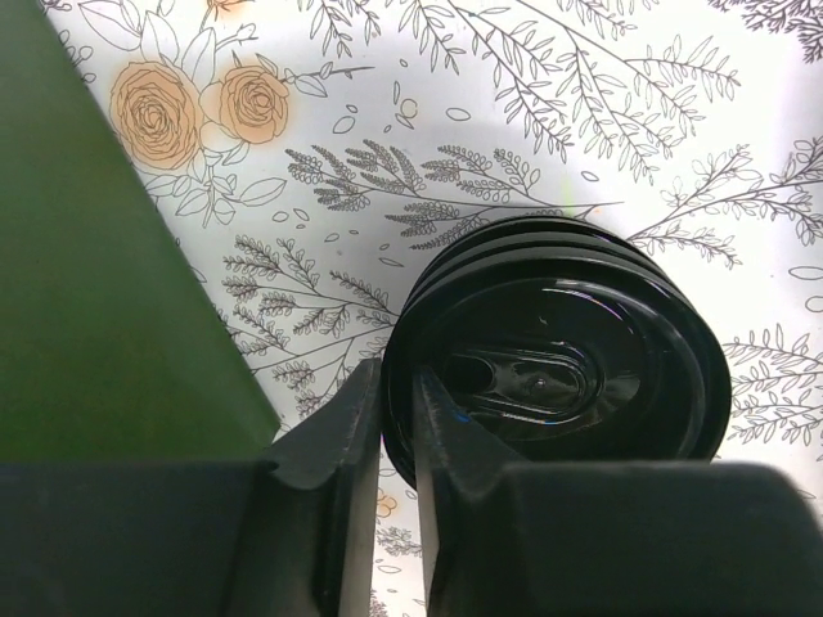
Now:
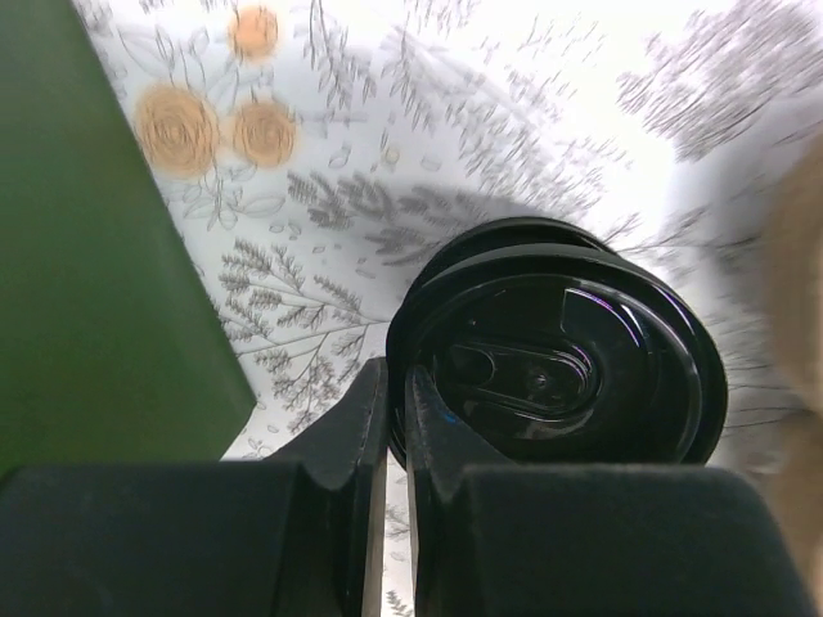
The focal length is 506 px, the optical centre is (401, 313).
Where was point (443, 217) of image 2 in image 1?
[481, 180]
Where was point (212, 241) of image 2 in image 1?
[210, 239]
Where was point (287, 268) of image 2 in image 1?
[298, 263]
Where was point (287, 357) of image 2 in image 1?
[309, 370]
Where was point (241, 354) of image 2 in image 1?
[257, 369]
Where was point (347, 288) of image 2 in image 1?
[371, 282]
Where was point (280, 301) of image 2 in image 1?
[295, 304]
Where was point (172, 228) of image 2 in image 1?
[165, 229]
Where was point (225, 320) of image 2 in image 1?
[235, 332]
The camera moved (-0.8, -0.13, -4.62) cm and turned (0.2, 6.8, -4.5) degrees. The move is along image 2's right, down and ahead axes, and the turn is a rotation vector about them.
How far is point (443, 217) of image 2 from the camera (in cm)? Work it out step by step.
Same point in image 1: (481, 180)
Lens distortion: small
With the camera's turn undone = (481, 180) rotated by (-0.2, -6.8, 4.5) degrees = (430, 188)
Disparity in y = 188 - 217 = -29 px
Pixels from centre = 188 - 313 = -125 px
Depth = (focal length · move down - pixels from centre · move ahead) / disparity = (506 · (-0.13) - (-125) · (-4.62)) / (-29) = (-65.78 - 577.5) / (-29) = -643.28 / (-29) = 22.2 cm
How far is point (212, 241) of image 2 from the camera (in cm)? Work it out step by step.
Same point in image 1: (210, 239)
Lens distortion: small
With the camera's turn undone = (210, 239) rotated by (-0.2, -6.8, 4.5) degrees = (145, 219)
Disparity in x = 145 - 212 = -67 px
Pixels from centre = 145 - 401 = -256 px
Depth = (focal length · move right - pixels from centre · move ahead) / disparity = (506 · (-0.8) - (-256) · (-4.62)) / (-67) = (-404.8 - 1182.72) / (-67) = -1587.52 / (-67) = 23.7 cm
